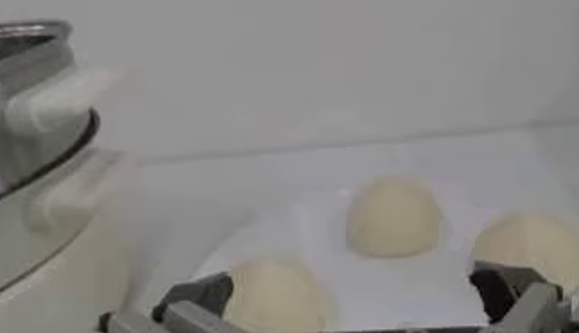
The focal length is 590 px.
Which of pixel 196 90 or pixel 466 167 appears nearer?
pixel 466 167

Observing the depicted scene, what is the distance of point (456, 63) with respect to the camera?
67.0cm

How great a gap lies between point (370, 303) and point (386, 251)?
6.8 centimetres

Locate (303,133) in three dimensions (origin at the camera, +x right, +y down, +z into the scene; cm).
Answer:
(1.8, -4.1, 73.1)

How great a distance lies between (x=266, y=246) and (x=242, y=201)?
12.0 centimetres

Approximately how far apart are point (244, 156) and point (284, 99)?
0.303 ft

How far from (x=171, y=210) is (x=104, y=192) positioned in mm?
243

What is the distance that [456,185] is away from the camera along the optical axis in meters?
0.594

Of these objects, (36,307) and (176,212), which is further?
(176,212)

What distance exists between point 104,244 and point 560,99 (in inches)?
20.58

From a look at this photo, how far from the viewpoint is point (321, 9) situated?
0.659 meters

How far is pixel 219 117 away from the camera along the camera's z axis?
736mm

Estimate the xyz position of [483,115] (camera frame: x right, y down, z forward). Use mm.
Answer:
(233, -61, 696)

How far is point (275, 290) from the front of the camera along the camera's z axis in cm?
42.5

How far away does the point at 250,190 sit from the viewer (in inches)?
25.93

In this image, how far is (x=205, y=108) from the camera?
0.734 metres

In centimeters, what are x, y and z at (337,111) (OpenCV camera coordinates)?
(5.9, -6.7, 71.6)

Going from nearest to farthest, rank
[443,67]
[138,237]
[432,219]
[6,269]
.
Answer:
[6,269] → [432,219] → [138,237] → [443,67]

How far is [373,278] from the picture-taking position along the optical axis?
1.532ft

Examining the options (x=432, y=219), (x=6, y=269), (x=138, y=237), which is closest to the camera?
(x=6, y=269)

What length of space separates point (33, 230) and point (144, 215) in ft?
0.836

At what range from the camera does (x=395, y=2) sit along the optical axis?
2.118ft
